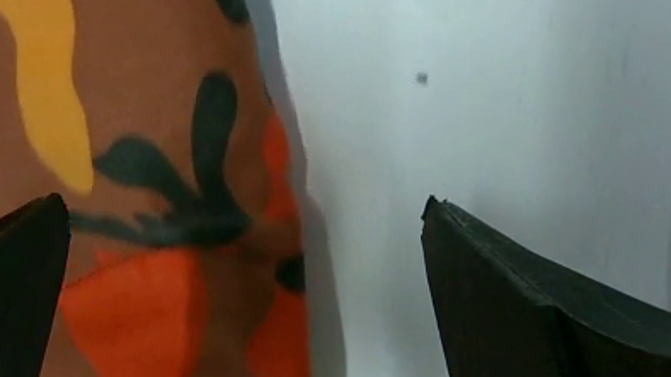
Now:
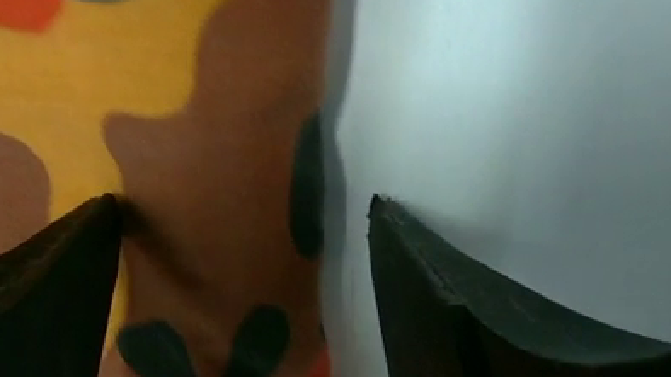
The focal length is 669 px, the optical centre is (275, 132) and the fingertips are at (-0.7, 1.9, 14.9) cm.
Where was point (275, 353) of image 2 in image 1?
[229, 114]
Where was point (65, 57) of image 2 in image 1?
out of view
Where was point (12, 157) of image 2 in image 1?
out of view
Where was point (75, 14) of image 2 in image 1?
out of view
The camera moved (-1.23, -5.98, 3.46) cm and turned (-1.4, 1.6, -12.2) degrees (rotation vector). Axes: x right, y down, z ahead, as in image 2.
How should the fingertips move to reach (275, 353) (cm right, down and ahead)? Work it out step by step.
Same point in image 1: (229, 114)
Lens distortion: small
With the camera's turn undone = (229, 114) rotated by (1.4, -1.6, 12.2) degrees = (217, 86)
Parallax in y = 86 - 353 = -267 px
Pixels from centre = 86 - 132 = -46 px
Depth = (focal length * move down - pixels from centre * move ahead) / parallax = (669 * (-5.98) - (-46) * 3.46) / (-267) = (-4000.62 - (-159.16)) / (-267) = -3841.46 / (-267) = 14.4 cm
Right of the camera = (x - centre x) * depth / focal length = (275 - 275) * 14.4 / 669 = 0.0 cm
Down from the camera = (y - centre y) * depth / focal length = (353 - 132) * 14.4 / 669 = 4.8 cm
Offset = (right, down, depth) - fingertips = (0.0, 4.8, 14.4) - (-0.7, 1.9, 14.9) = (0.7, 2.9, -0.5) cm
Between the fingers? maybe
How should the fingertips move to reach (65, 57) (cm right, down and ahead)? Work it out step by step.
Same point in image 1: out of view, so can't triangulate
Depth by eye ≈ 13.4 cm
Right of the camera = (x - centre x) * depth / focal length = (65 - 275) * 13.4 / 669 = -4.2 cm
Down from the camera = (y - centre y) * depth / focal length = (57 - 132) * 13.4 / 669 = -1.5 cm
Offset = (right, down, depth) - fingertips = (-4.2, -1.5, 13.4) - (-0.7, 1.9, 14.9) = (-3.5, -3.4, -1.5) cm
Between the fingers? no
